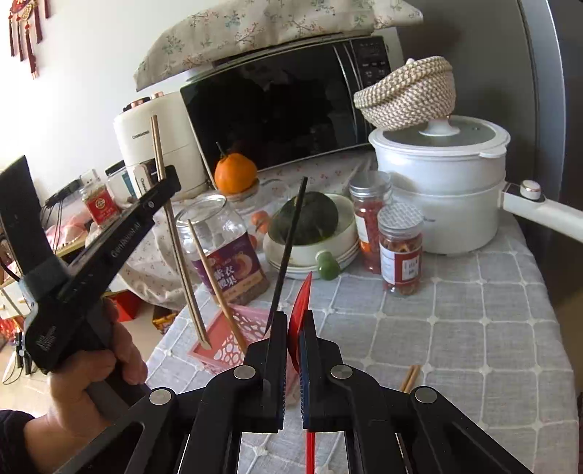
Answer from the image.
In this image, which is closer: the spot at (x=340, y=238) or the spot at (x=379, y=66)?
The spot at (x=340, y=238).
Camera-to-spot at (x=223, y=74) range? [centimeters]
45.7 centimeters.
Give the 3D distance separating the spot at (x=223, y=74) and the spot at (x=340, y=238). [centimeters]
41.0 centimeters.
